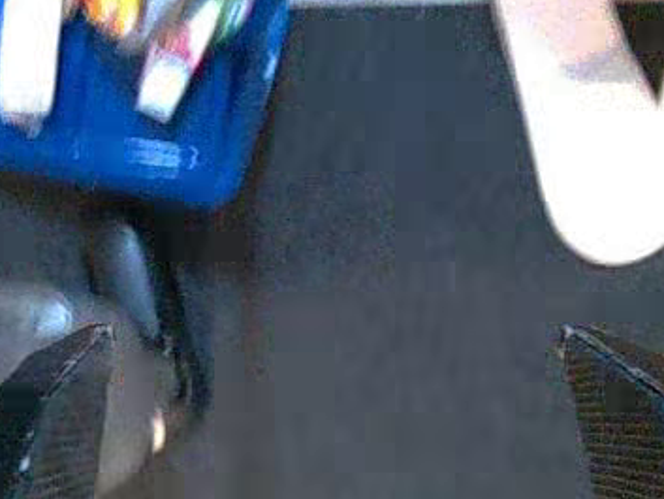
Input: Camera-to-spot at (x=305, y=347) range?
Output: 66.2 centimetres
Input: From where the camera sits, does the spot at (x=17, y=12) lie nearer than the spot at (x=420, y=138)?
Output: Yes
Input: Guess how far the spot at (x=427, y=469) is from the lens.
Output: 69.5 centimetres
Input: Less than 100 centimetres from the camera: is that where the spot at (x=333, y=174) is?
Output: Yes
